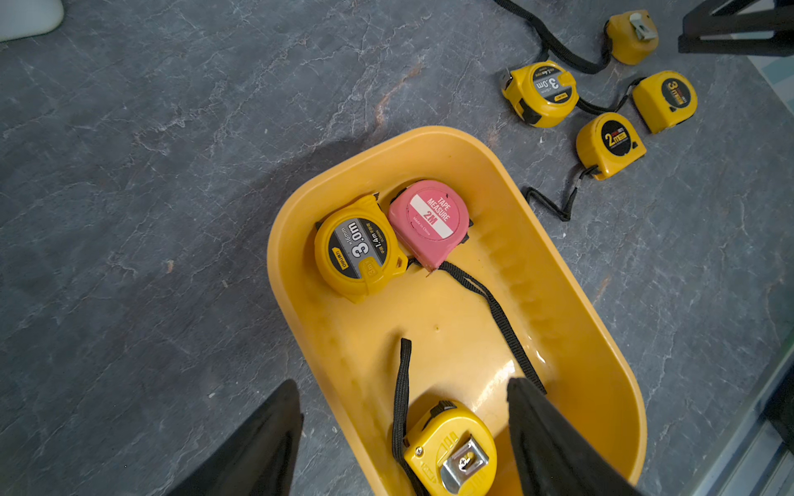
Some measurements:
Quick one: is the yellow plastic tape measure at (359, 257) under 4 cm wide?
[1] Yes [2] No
2
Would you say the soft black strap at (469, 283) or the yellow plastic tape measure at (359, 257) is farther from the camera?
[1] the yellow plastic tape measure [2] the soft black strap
2
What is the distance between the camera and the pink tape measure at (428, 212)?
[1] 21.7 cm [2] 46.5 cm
1
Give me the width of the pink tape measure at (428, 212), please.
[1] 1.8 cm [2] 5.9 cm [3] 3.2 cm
2
